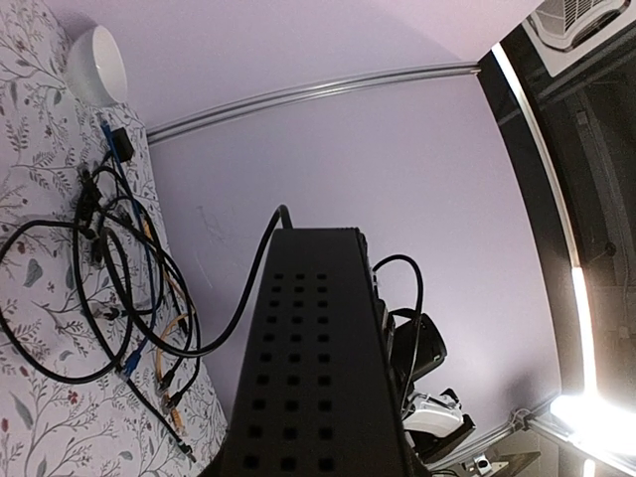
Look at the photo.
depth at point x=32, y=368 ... 7.4in
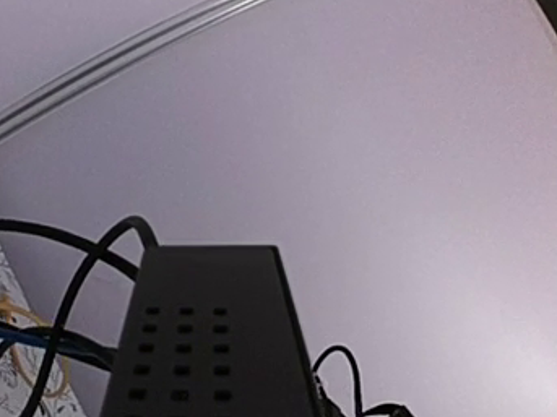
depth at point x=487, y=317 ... 32.1in
